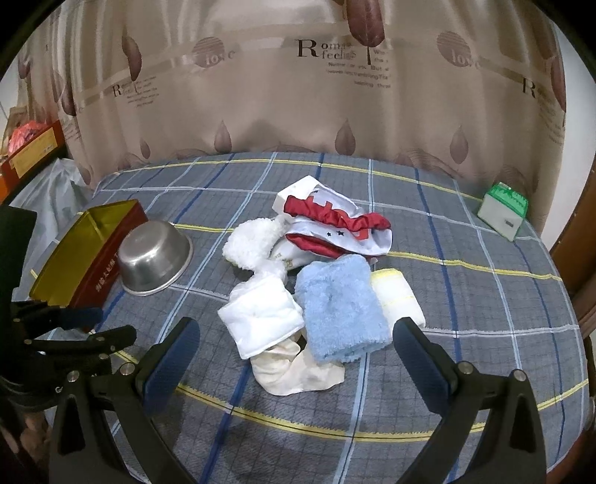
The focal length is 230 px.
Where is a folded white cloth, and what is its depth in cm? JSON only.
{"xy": [261, 318], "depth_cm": 17.5}
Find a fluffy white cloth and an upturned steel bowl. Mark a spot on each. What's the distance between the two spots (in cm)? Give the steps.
Fluffy white cloth: pixel (251, 242), depth: about 24.0 cm
Upturned steel bowl: pixel (155, 257), depth: about 24.8 cm
Gap in the image plane: about 13.1 cm
Depth gap = 24.8 - 24.0 = 0.8 cm
Distance = sqrt(gap in the image plane^2 + depth gap^2) = sqrt(13.1^2 + 0.8^2) = 13.1 cm
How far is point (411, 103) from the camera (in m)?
0.35
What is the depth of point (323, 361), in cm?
15.5
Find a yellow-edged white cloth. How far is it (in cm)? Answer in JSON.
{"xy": [397, 300], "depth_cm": 19.3}
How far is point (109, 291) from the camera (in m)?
0.24
